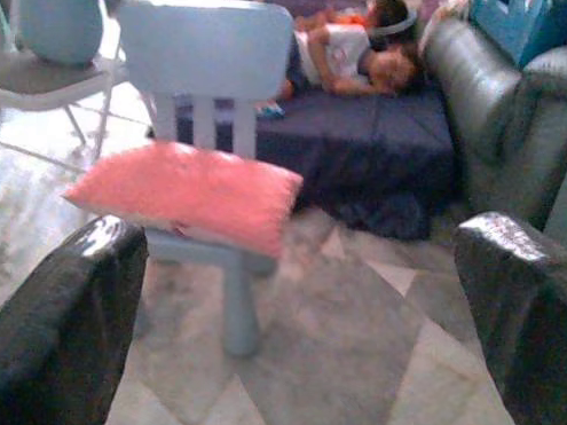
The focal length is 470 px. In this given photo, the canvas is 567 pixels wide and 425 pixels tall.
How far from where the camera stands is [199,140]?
3.299 ft

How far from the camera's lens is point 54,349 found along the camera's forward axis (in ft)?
0.198

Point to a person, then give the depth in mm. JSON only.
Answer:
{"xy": [357, 54], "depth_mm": 1552}

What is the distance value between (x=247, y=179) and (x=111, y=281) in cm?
82.5

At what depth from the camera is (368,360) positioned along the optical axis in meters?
0.992

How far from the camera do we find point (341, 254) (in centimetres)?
124.6

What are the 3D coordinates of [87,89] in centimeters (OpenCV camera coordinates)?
(-49.4, -30.9, 115.1)

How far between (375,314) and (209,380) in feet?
1.329

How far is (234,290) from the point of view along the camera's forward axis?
0.898 m

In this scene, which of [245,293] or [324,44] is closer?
[245,293]

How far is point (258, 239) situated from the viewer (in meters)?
0.814

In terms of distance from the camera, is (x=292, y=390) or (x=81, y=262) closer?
(x=81, y=262)

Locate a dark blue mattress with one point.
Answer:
(357, 140)

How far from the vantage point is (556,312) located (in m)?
0.070

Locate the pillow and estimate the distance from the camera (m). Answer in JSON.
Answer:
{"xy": [187, 194], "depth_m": 0.854}

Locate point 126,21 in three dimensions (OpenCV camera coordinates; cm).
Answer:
(-31.7, -38.6, 92.0)

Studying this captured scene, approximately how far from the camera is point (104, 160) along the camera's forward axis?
937 millimetres

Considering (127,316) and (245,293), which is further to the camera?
(245,293)

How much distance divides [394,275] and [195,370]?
1.791 feet

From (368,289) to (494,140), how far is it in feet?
1.525
